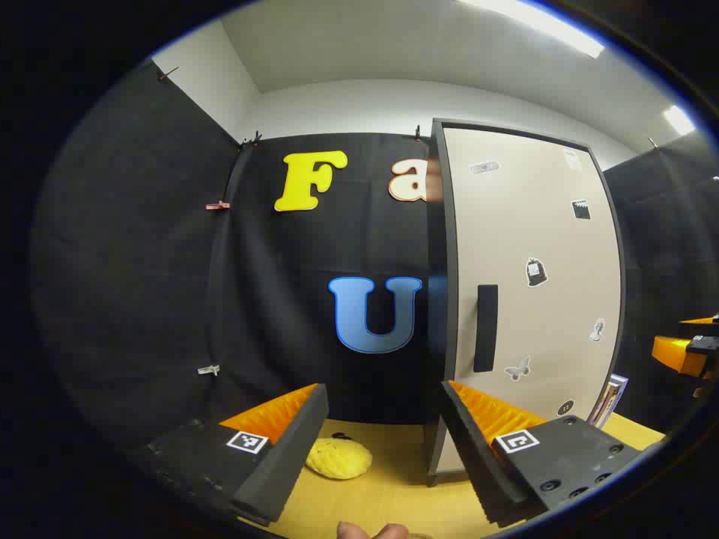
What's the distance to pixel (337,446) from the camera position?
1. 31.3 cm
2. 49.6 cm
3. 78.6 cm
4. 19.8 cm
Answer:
2.
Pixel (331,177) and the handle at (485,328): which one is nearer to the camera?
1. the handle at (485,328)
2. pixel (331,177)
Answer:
1.
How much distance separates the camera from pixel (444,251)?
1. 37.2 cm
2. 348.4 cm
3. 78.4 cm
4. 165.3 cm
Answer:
1.
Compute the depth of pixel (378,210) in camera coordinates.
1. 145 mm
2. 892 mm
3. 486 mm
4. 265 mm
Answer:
2.
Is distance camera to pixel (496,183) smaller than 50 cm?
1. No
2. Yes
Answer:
2.
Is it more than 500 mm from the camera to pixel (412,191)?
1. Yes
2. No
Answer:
1.
